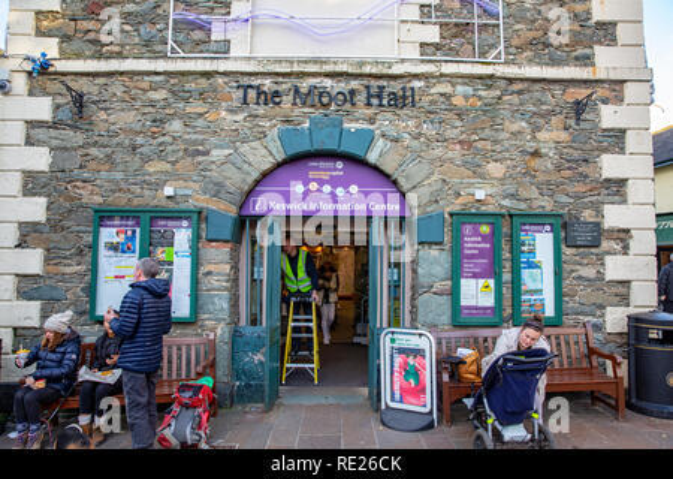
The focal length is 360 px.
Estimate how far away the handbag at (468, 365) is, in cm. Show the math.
Edges: (468, 348), (468, 382)
Real span ≈ 37.6 cm
Span in pixels = 382 - 348 = 34 px
Distance = focal length · real span / span in pixels = 360 · 37.6 / 34 = 398.1 cm
